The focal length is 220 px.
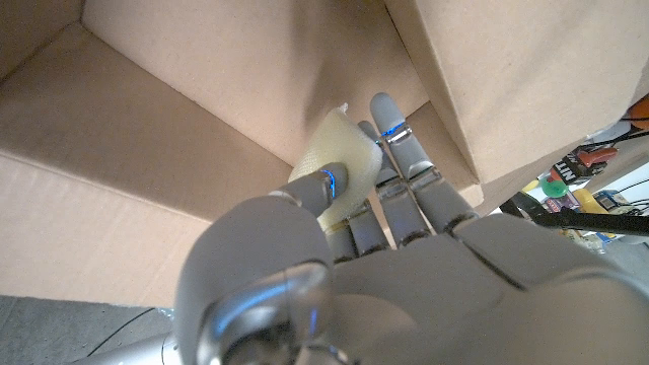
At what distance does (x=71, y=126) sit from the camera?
0.513 feet

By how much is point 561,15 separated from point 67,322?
3.924 ft

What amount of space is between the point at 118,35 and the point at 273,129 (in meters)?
0.16

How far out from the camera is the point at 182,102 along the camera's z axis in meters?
0.24

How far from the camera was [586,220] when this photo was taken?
0.65 meters

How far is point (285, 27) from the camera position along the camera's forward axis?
0.21m

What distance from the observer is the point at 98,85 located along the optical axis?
7.15 inches

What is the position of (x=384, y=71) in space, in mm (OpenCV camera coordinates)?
(67, -128, 255)

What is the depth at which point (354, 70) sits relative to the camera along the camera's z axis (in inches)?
9.83

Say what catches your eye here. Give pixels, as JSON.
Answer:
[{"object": "sponge", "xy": [342, 139]}]

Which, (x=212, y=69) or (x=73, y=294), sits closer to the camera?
(x=73, y=294)

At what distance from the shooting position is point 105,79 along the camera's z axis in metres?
0.19

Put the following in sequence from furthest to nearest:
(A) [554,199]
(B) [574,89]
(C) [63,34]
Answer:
1. (A) [554,199]
2. (C) [63,34]
3. (B) [574,89]

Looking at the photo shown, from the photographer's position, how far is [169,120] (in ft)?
0.72

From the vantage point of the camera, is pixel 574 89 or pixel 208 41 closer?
pixel 574 89

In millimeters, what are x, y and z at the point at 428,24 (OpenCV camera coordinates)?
(48, -72, 105)

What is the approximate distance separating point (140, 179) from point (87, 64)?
3.92 inches

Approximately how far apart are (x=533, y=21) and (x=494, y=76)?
0.083ft
